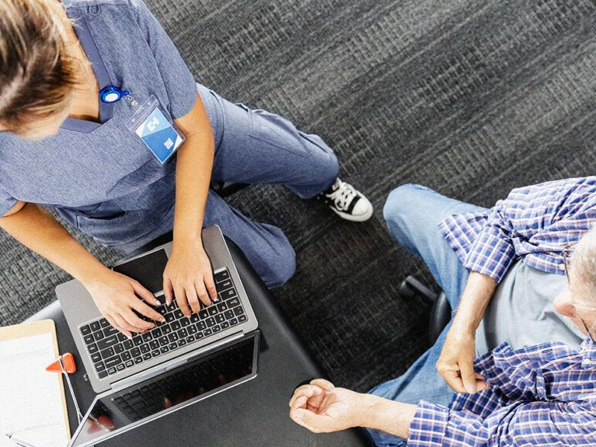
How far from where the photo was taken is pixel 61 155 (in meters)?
0.94

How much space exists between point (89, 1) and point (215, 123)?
457 mm

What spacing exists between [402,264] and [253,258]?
590 mm

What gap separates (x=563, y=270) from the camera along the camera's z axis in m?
1.03

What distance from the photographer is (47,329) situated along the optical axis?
3.63ft

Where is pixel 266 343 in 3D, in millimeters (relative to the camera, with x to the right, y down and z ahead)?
(-62, 234, 1050)

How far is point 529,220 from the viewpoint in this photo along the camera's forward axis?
1.09 m

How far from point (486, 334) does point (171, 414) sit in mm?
710

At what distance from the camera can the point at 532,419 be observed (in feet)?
3.35

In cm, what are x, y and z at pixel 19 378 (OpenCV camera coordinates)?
(-56, 31, 109)

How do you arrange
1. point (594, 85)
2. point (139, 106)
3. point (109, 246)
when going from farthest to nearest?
point (594, 85) → point (109, 246) → point (139, 106)

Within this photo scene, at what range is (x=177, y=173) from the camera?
116 cm

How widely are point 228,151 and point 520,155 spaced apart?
0.99 meters

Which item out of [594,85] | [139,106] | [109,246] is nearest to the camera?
[139,106]

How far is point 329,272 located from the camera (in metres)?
1.75

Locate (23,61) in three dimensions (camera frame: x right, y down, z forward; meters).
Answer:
(-0.35, -0.21, 0.70)

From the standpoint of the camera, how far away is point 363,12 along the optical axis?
179cm

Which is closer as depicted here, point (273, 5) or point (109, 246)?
point (109, 246)

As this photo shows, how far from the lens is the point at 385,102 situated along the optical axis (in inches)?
69.8

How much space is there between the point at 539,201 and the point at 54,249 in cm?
102

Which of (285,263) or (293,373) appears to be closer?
(293,373)

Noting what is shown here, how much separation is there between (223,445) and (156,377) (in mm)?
181

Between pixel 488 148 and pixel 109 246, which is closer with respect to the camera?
pixel 109 246
